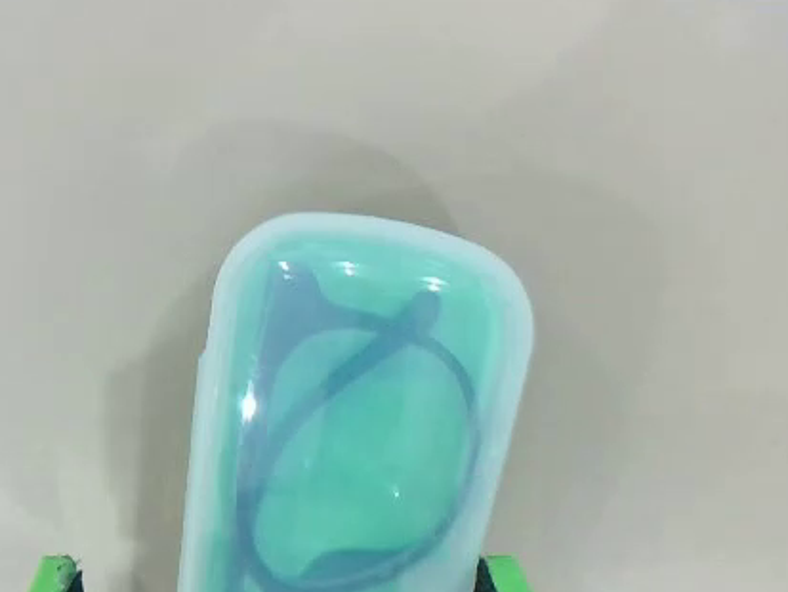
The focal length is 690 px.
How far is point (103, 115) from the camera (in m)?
0.14
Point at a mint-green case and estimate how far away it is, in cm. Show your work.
Pixel: (359, 499)
Edges: (186, 498), (480, 553)
Apparent size = sqrt((480 - 186)^2 + (553 - 498)^2) = 299 px
Physical size ≈ 6.5 cm
Depth = focal length * physical size / apparent size = 690 * 6.5 / 299 = 15.0 cm
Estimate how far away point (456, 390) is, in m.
0.13
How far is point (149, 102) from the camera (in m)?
0.14
